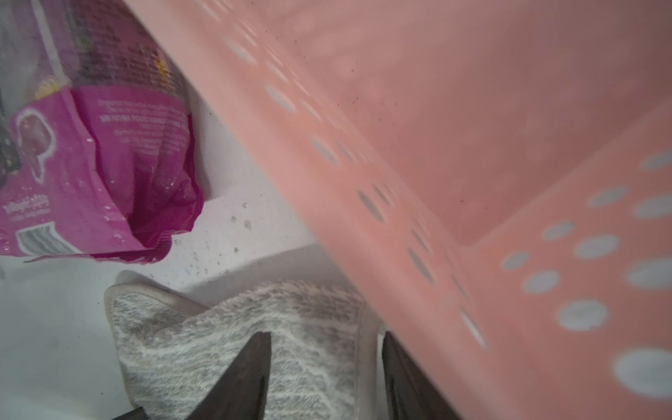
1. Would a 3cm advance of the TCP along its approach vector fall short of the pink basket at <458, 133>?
yes
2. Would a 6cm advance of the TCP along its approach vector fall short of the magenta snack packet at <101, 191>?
no
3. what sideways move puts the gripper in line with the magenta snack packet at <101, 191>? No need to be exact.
left: 0.10m
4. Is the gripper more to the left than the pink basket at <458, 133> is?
yes
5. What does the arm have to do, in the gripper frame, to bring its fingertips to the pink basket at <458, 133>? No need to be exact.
right: 0.05m, up: 0.07m, forward: 0.04m
